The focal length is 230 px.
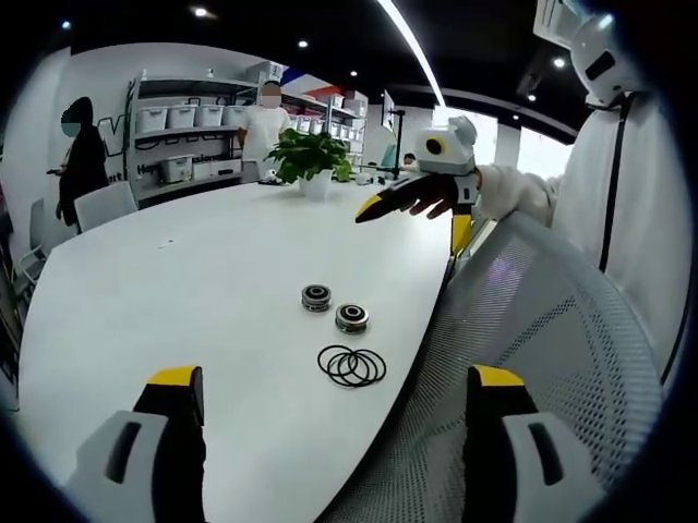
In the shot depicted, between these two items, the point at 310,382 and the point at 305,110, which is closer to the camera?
the point at 310,382

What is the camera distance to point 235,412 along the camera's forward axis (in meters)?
0.163

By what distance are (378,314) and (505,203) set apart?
0.274 metres

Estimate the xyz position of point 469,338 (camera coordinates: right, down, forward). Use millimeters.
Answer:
(147, 85, 232)

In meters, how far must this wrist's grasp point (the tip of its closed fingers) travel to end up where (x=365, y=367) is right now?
0.130

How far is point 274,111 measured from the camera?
146.6 cm

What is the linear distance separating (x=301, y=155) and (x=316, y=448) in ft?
3.048

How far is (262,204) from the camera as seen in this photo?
812 millimetres

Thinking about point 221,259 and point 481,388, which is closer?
point 481,388

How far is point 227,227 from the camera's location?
0.571m

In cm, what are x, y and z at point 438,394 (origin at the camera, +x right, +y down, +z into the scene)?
(9.8, 13.3, 19.6)

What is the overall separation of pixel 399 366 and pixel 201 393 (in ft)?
0.681

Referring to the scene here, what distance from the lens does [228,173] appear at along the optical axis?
7.026 feet

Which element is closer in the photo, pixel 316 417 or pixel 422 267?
pixel 316 417

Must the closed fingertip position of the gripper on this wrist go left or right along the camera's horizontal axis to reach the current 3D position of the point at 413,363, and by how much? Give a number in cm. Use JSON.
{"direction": "right", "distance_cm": 8.5}

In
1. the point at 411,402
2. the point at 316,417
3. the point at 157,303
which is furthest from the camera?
the point at 157,303

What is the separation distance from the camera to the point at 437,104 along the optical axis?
4221 millimetres

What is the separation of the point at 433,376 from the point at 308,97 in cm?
357.5

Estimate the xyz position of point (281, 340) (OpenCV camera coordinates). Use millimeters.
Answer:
(-73, 88, 256)

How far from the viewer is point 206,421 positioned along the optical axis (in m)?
0.146

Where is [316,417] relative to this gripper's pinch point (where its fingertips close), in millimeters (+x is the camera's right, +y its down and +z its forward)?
(-28, 78, 58)

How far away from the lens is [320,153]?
831mm

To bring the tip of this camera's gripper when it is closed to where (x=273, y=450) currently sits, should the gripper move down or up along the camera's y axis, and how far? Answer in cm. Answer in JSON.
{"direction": "down", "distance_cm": 9.3}

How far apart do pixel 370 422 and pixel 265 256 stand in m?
0.357

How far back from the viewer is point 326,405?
186mm

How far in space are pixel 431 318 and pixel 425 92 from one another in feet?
18.116

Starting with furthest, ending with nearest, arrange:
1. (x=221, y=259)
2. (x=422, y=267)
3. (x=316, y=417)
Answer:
1. (x=422, y=267)
2. (x=221, y=259)
3. (x=316, y=417)
